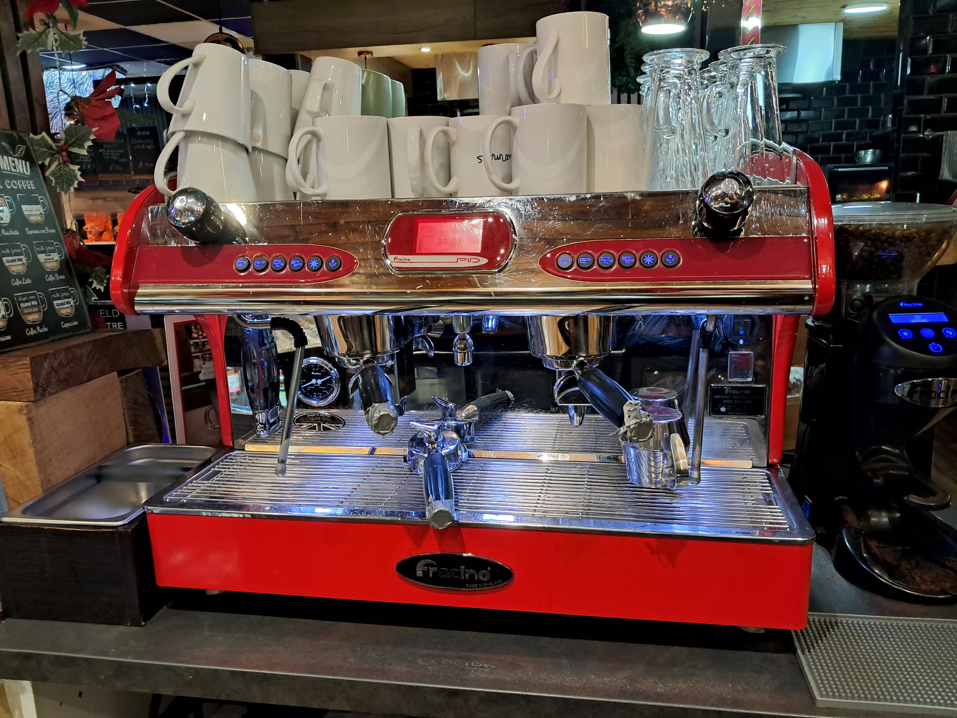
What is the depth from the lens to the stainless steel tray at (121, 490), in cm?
97.5
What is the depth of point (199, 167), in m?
0.808
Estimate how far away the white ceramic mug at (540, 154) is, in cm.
78.6
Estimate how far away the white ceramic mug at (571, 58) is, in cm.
77.6
